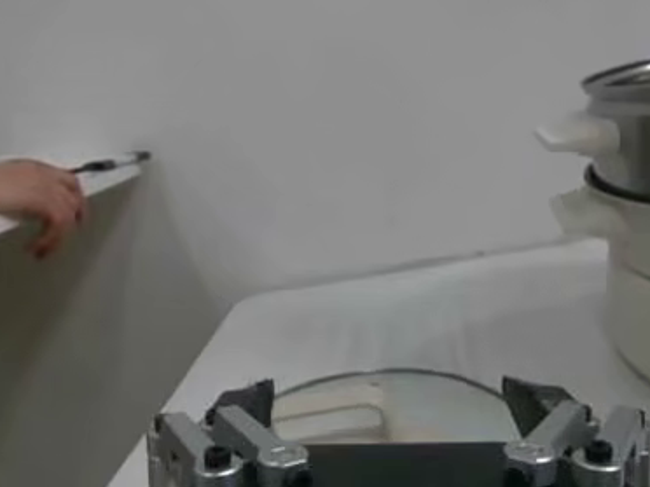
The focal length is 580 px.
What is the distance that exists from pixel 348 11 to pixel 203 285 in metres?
0.406

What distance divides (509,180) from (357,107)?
0.211 metres

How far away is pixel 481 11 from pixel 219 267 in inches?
18.33

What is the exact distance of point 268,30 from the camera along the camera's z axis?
2.281 feet

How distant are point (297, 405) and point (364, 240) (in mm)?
417

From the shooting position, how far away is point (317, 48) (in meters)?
0.694

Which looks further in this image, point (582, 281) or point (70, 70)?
point (70, 70)

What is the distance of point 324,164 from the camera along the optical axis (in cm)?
73.6

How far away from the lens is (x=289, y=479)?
0.511 feet

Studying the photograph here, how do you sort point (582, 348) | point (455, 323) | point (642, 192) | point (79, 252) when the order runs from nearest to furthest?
point (642, 192)
point (582, 348)
point (455, 323)
point (79, 252)

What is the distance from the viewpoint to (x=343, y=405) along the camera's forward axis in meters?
0.351

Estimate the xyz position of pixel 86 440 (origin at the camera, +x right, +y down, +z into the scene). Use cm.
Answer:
(-37.4, 31.1, 91.8)

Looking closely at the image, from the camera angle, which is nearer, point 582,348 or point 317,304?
point 582,348

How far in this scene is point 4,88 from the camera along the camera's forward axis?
0.761m

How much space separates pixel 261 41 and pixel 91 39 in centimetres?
21.2

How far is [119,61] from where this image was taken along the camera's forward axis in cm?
73.0

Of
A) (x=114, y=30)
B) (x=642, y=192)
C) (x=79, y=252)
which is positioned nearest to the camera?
(x=642, y=192)

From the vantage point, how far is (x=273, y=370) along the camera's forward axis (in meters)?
0.568

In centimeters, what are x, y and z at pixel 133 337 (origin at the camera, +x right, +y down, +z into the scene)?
(-27.6, 13.7, 84.8)

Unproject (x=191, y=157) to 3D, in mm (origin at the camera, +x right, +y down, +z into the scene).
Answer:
(-171, -110, 756)

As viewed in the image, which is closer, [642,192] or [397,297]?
[642,192]

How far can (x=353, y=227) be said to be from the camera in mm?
756

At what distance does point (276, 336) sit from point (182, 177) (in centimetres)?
25.9
